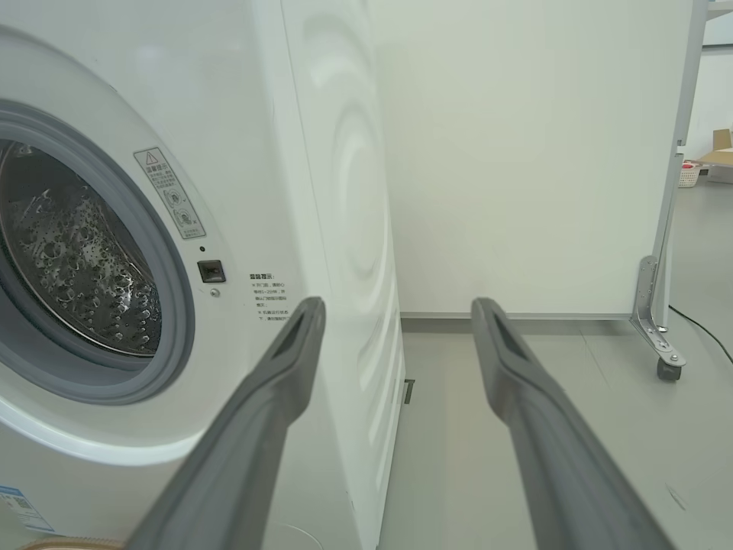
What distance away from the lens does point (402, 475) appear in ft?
2.208

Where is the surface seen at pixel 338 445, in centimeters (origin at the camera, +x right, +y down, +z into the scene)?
(-3.2, 18.2, 38.8)

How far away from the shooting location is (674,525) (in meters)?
0.503

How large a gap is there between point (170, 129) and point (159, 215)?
0.083 m

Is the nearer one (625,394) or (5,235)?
(5,235)

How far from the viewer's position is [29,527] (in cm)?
60.3

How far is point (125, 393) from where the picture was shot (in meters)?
0.438

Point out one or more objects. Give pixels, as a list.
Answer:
- small pale basket [689, 175]

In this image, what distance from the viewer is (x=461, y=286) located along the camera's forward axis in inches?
40.26

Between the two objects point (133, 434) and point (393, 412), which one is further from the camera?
point (393, 412)

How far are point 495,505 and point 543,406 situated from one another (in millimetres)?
654

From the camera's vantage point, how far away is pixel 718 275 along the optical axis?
1.259m

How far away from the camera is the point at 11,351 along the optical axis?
457 millimetres

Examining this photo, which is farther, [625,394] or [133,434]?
[625,394]

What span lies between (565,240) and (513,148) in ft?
0.852

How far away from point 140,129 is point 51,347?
0.370 meters

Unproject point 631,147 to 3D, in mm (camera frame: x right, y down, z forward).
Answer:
(580, -280, 815)

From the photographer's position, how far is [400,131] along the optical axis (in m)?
0.912
